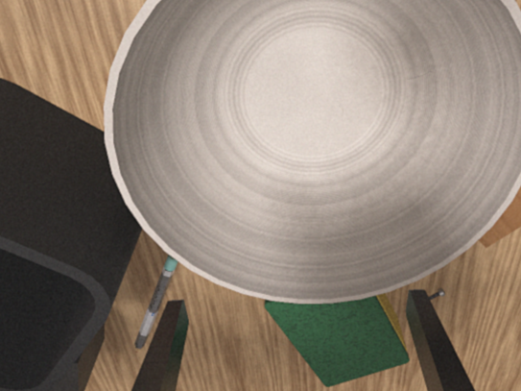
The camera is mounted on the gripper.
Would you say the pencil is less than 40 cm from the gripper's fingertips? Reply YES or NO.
YES
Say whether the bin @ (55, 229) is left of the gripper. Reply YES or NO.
YES
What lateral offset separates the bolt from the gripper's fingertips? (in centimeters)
10.0 cm right, roughly.
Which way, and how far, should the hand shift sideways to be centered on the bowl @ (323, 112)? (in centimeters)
Just about 1.8 cm right.
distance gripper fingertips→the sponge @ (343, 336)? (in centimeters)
Approximately 16.6 cm.
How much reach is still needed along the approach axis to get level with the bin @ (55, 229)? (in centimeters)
Approximately 5.1 cm.
